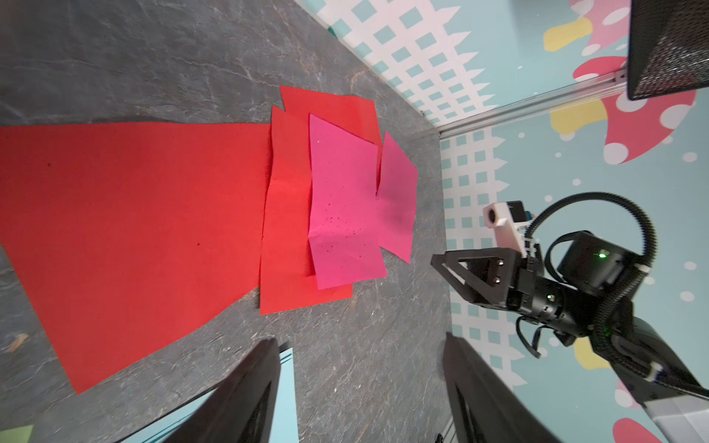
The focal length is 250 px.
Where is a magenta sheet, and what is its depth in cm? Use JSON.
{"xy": [348, 260], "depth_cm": 33.9}
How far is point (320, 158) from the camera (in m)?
0.326
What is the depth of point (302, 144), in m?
0.305
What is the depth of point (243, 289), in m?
0.232
